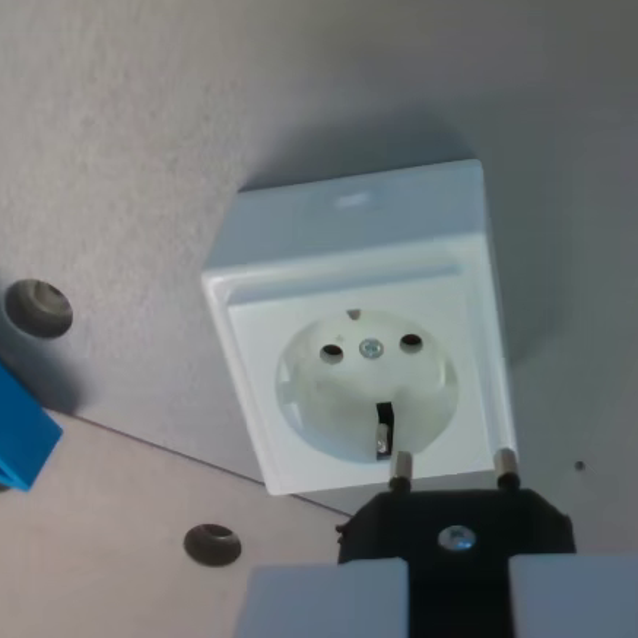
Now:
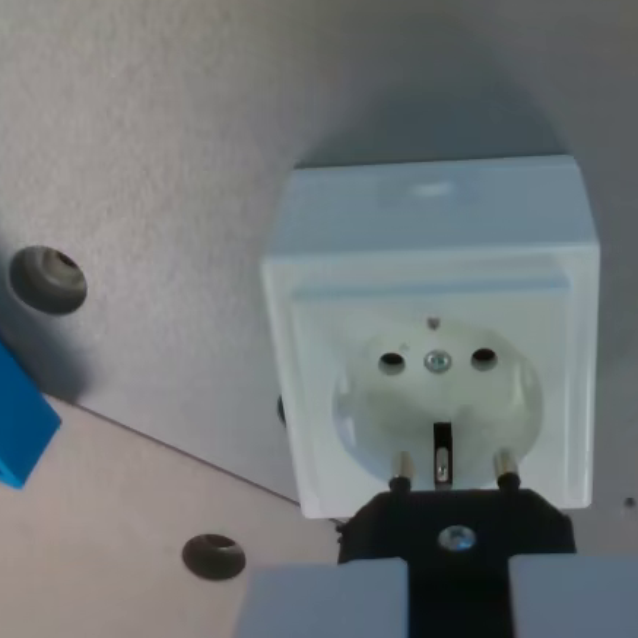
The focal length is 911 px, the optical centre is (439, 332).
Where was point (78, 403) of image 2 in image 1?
[76, 415]
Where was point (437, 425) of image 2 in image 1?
[379, 405]
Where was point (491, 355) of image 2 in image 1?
[417, 340]
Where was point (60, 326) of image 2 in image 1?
[52, 348]
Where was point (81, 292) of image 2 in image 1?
[68, 317]
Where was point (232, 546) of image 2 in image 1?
[230, 535]
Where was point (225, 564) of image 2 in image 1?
[224, 551]
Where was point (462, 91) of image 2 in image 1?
[374, 112]
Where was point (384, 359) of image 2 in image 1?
[325, 351]
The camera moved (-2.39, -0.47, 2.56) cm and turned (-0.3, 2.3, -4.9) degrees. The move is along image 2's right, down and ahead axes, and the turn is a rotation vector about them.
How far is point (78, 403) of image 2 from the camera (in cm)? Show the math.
Match in image 1: (76, 415)
Lens distortion: small
With the camera's turn undone = (76, 415) rotated by (0.3, -2.3, 4.9) degrees = (27, 378)
Shift in x = 27 − 78 = -51 px
Pixels from centre = 27 − 439 = -412 px
Depth = (focal length × move right − pixels from centre × move ahead) ÷ shift = (911 × (-2.39) − (-412) × 2.56) ÷ (-51) = (-2177.29 − (-1054.72)) ÷ (-51) = -1122.57 ÷ (-51) = 22.0 cm
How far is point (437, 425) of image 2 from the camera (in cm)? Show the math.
Match in image 1: (379, 405)
Lens distortion: small
With the camera's turn undone = (379, 405) rotated by (0.3, -2.3, 4.9) degrees = (336, 393)
Shift in x = 336 − 437 = -101 px
Pixels from centre = 336 − 439 = -103 px
Depth = (focal length × move right − pixels from centre × move ahead) ÷ shift = (911 × (-2.39) − (-103) × 2.56) ÷ (-101) = (-2177.29 − (-263.68)) ÷ (-101) = -1913.61 ÷ (-101) = 18.9 cm
